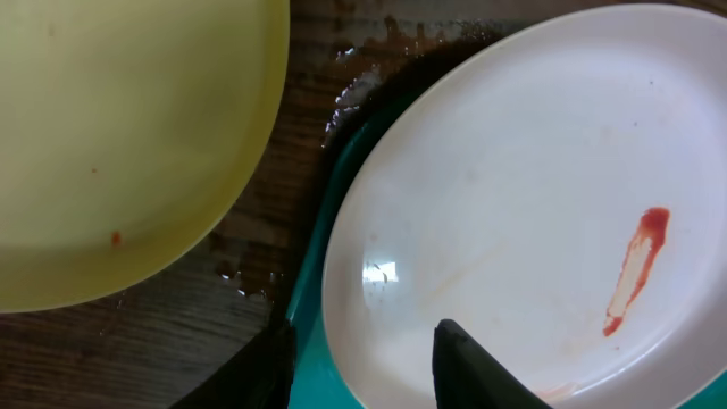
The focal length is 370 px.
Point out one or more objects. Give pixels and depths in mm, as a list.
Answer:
- pale yellow plate (114, 135): 125 mm
- white plate (534, 205): 140 mm

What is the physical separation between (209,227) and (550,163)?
12.1 cm

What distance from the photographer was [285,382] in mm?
86

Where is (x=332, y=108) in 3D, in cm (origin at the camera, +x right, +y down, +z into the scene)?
(-1.2, -3.6, 13.8)

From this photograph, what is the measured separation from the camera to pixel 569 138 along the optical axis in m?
0.13

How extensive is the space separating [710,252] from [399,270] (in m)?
0.13

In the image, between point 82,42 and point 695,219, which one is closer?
point 82,42

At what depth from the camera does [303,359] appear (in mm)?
160

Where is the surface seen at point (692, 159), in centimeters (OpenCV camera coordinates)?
(12.5, -1.8, 13.9)

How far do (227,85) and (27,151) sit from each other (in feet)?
0.23

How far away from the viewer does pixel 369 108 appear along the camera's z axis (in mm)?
139

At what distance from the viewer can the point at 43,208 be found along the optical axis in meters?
0.13

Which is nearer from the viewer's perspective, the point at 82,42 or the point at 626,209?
the point at 82,42

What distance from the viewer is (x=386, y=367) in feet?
0.49

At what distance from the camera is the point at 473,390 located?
65 millimetres

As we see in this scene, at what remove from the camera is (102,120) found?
0.12m

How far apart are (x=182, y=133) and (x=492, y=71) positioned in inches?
4.18
